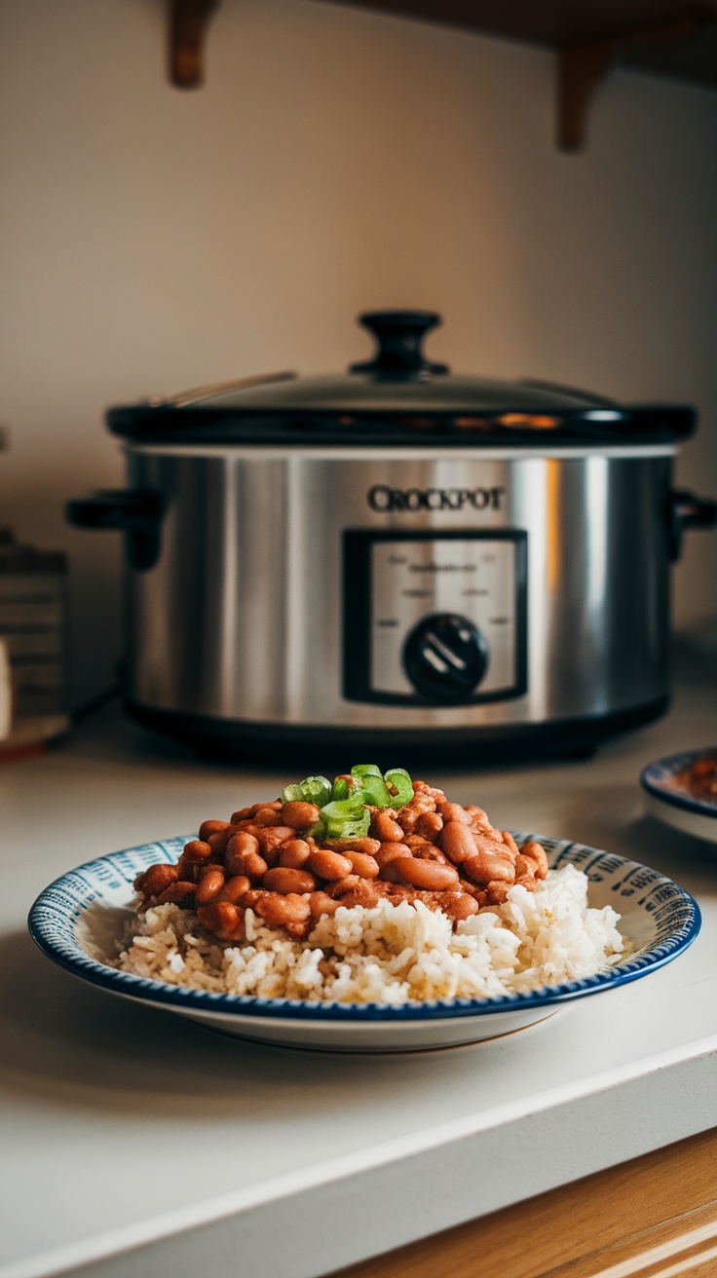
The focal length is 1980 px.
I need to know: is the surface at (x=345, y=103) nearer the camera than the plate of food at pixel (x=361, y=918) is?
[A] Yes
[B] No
[B]
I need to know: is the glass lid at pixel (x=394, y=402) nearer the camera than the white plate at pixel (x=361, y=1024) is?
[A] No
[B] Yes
[A]
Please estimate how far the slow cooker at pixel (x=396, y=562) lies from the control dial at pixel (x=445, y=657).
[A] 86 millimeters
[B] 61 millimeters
[B]
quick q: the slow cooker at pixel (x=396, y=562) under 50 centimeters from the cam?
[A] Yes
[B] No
[B]
